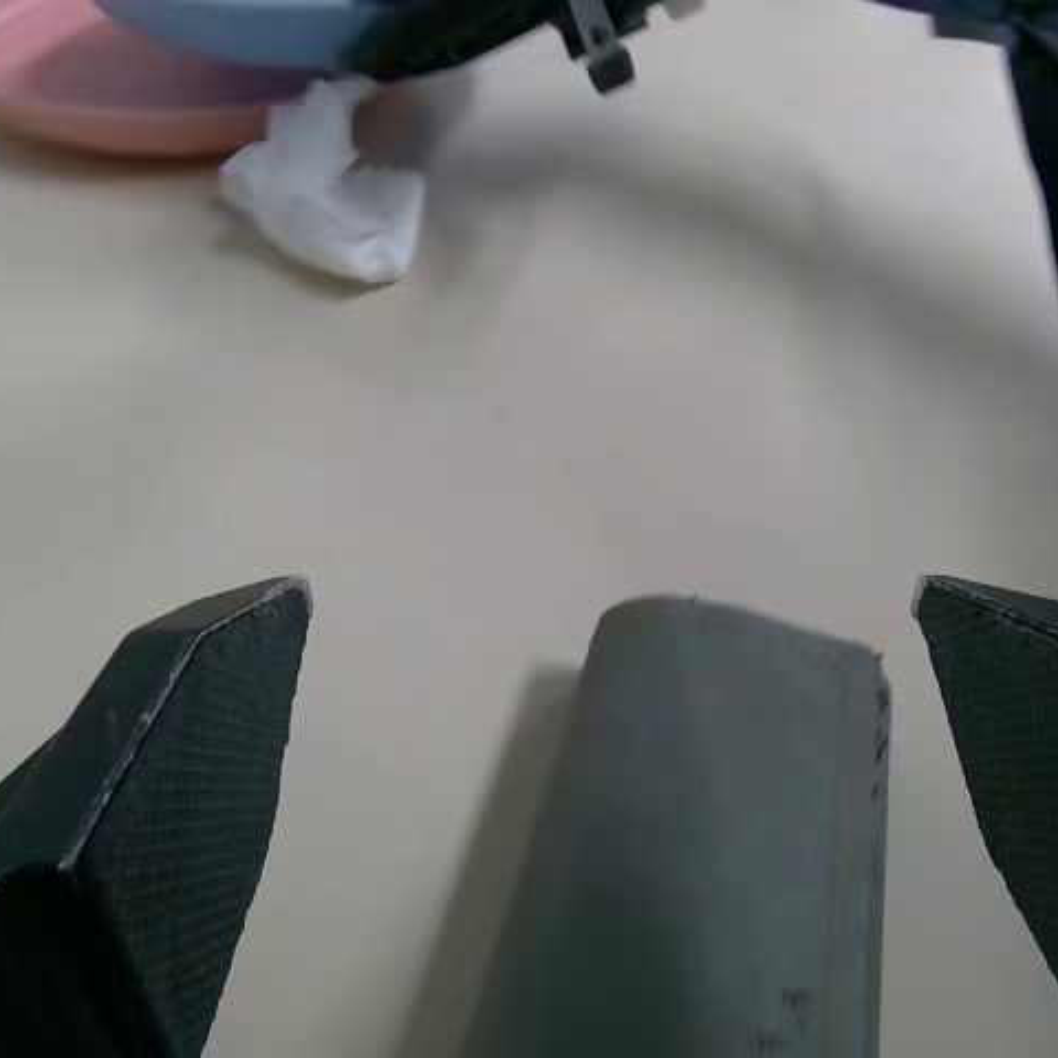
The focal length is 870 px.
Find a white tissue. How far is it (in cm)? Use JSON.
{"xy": [331, 210], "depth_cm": 27.1}
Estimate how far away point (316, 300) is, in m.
0.280
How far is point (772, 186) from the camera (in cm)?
34.9
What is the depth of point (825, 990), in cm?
12.4
